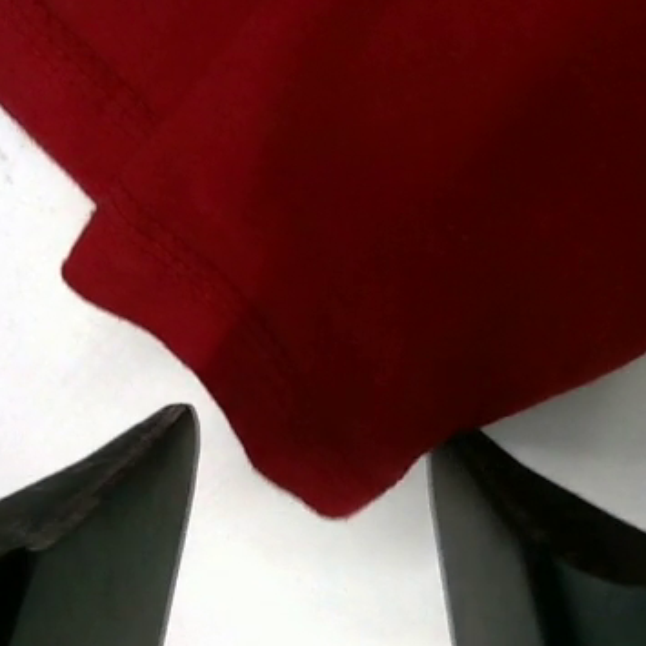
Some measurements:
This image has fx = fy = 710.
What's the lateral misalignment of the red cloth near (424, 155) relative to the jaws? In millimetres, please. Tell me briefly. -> Close to 19 mm to the right.
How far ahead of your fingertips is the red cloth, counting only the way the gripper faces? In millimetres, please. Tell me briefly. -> Roughly 12 mm.
